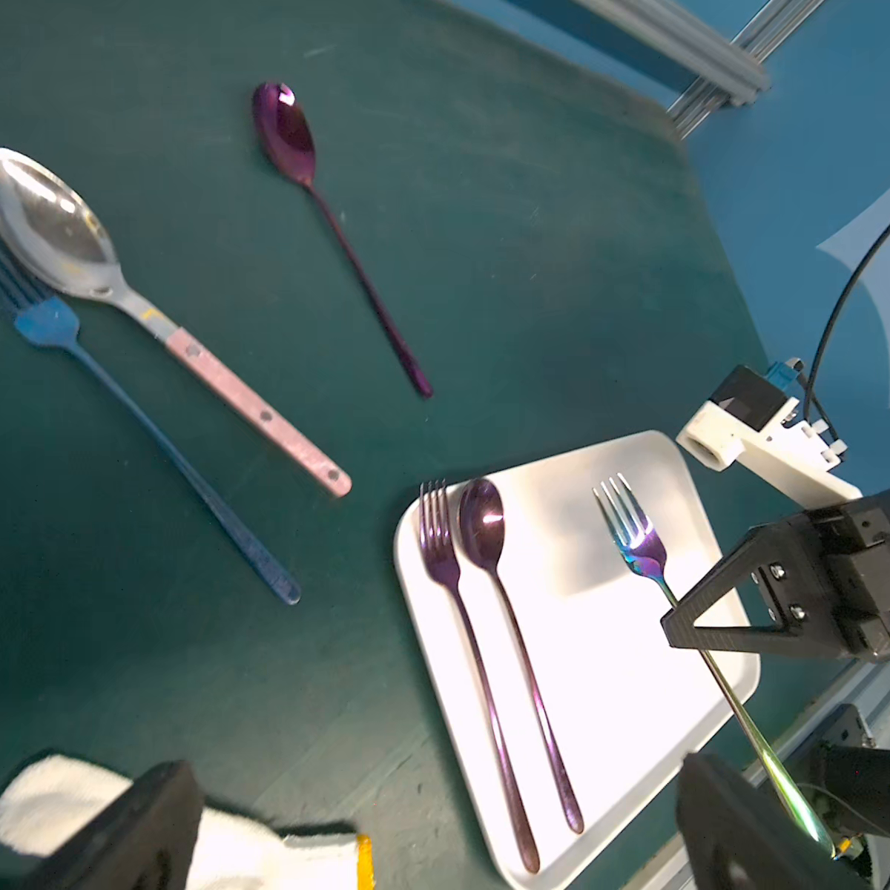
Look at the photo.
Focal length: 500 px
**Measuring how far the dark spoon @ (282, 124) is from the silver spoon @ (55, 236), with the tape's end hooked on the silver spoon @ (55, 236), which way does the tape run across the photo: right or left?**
right

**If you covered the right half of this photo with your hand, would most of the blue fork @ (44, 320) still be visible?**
yes

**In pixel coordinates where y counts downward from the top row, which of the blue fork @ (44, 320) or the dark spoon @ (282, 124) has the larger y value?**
the blue fork

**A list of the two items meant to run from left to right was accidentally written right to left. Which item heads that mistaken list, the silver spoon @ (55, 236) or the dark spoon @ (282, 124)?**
the dark spoon

